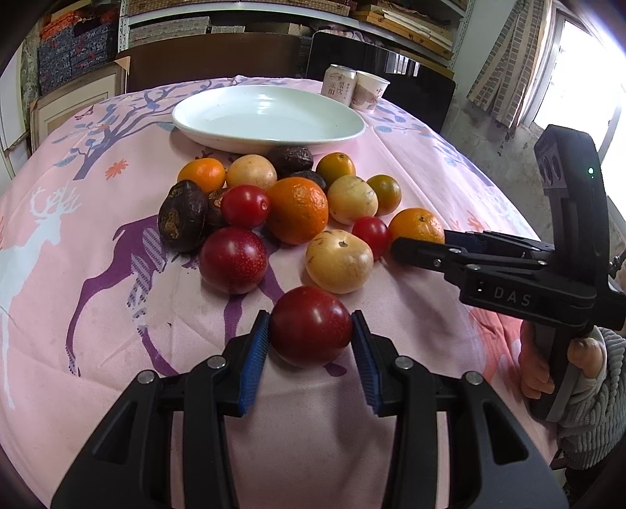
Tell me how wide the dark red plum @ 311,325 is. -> 3.9 cm.
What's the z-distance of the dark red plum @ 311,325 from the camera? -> 10.2 cm.
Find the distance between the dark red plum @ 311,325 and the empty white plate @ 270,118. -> 32.1 cm.
